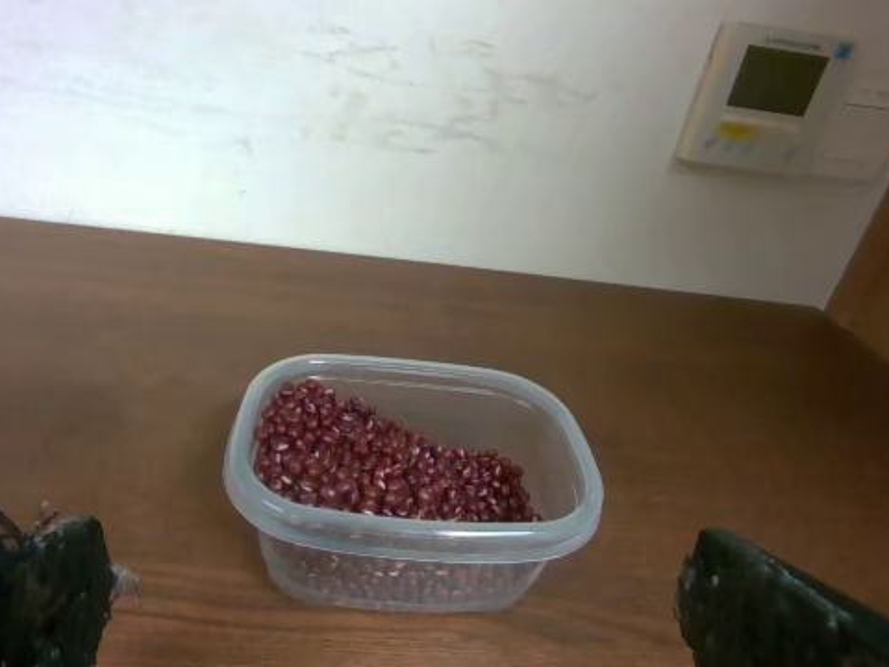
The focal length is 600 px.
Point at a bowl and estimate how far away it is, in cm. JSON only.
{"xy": [362, 562], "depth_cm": 24.8}
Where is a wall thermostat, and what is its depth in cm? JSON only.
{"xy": [773, 80], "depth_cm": 57.4}
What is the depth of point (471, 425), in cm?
33.0
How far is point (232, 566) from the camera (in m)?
0.285
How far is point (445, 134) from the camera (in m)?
0.579
